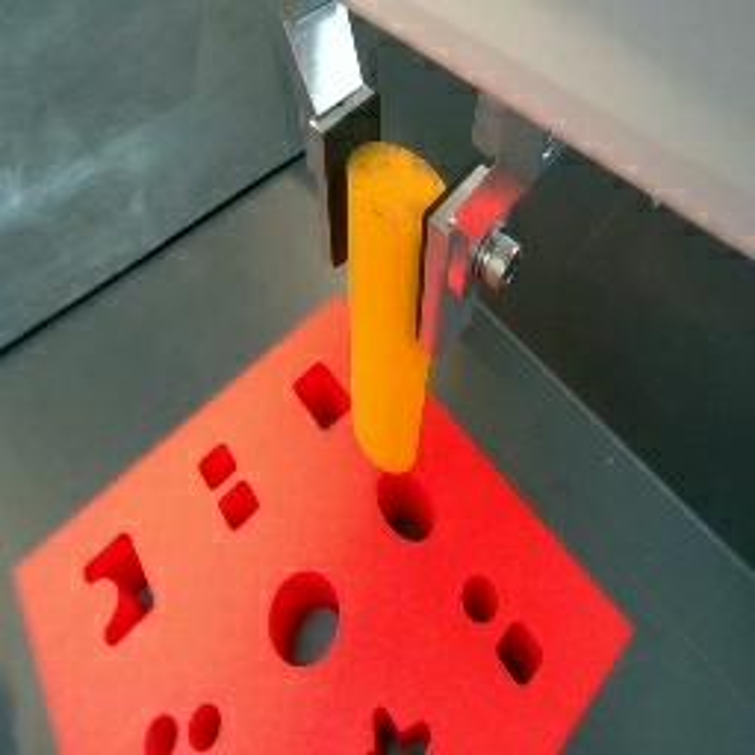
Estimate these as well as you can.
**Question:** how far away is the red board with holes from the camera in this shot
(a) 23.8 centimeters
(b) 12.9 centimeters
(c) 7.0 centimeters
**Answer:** a

